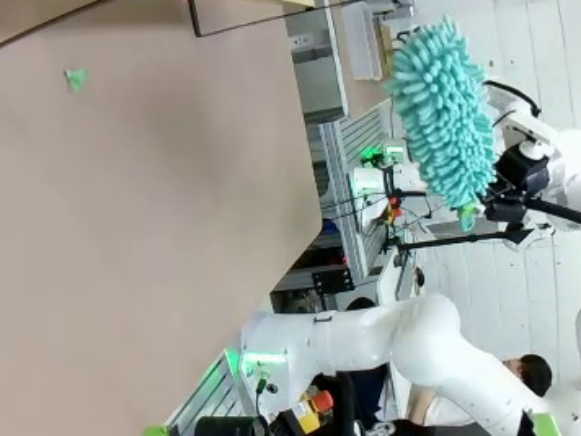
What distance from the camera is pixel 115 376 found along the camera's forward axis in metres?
0.505

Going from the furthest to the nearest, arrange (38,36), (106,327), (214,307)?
(214,307) → (106,327) → (38,36)

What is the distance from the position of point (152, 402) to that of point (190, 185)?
10.18 inches

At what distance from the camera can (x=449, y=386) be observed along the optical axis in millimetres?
931

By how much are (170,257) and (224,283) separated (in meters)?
0.128

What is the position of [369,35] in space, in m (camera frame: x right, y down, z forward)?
(0.308, -0.736, 2.283)

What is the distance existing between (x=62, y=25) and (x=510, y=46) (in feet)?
10.032

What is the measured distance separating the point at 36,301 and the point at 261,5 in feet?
2.356

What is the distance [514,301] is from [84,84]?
3.416 m

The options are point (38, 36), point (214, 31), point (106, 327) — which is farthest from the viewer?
point (214, 31)

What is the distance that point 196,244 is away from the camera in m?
0.689

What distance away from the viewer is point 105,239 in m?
0.524

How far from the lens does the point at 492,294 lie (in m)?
3.514

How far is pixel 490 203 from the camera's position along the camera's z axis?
829 millimetres

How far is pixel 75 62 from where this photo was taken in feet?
1.656

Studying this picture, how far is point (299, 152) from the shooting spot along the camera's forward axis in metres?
1.085

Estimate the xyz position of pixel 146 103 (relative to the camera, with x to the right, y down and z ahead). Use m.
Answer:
(-0.155, -0.123, 0.614)

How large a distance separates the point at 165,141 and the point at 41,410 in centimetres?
33.6

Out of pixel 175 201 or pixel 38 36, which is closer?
pixel 38 36

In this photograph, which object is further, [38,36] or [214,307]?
[214,307]

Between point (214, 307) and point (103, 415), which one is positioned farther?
point (214, 307)

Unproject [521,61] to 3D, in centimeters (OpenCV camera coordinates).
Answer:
(127.8, -90.1, 307.4)

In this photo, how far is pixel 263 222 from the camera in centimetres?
89.0
